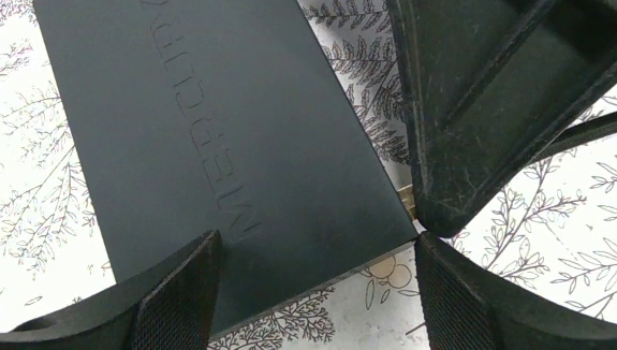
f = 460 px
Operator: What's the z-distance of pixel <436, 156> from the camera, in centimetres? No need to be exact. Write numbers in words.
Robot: thirteen centimetres
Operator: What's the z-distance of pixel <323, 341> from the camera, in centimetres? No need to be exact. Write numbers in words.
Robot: sixteen centimetres
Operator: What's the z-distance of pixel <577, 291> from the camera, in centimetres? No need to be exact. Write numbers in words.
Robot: fifteen centimetres
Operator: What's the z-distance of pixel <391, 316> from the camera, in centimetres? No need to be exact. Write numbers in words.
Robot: sixteen centimetres
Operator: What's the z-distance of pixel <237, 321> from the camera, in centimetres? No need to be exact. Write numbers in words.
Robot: fifteen centimetres
